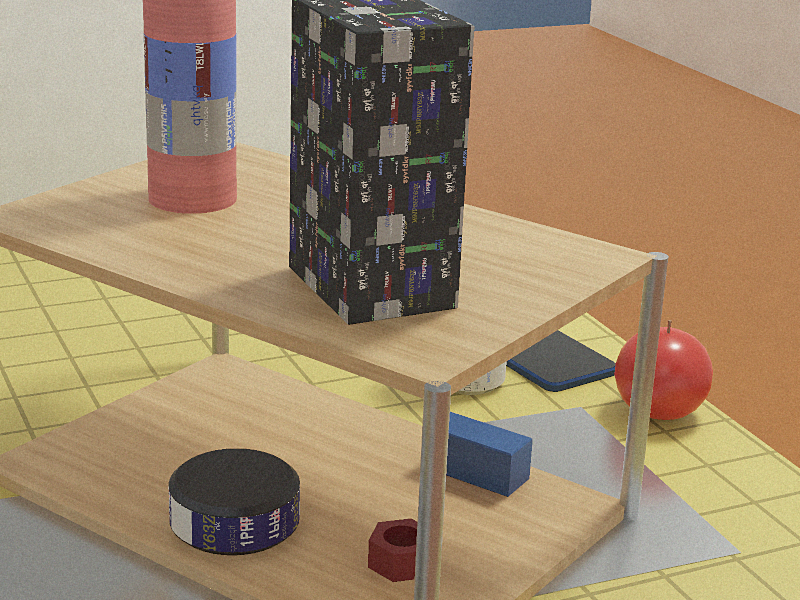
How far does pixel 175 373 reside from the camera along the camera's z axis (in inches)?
46.57

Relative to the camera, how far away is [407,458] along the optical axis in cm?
107.0

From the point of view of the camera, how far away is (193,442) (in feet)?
3.54

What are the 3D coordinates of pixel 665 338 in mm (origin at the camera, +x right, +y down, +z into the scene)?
(203, 29, 1140)

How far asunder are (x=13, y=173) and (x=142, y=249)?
2.076 feet

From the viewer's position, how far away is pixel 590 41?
5974 mm

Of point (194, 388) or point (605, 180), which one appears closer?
point (194, 388)

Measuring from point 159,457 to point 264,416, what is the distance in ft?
0.32

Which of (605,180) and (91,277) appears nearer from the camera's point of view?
(91,277)

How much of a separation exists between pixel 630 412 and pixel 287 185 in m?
0.29

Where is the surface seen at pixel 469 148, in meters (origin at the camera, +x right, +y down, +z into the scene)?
(0.213, -0.465, 4.572)

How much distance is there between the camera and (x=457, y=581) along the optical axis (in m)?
0.93

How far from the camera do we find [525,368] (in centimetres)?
122.2

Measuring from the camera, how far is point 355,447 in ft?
3.55

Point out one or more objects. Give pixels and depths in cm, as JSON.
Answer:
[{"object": "nut", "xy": [394, 549], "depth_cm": 92.2}, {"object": "box", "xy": [378, 154], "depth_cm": 80.1}]

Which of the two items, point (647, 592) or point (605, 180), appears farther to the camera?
point (605, 180)

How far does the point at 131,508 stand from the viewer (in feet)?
3.26

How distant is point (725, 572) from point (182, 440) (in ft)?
1.29
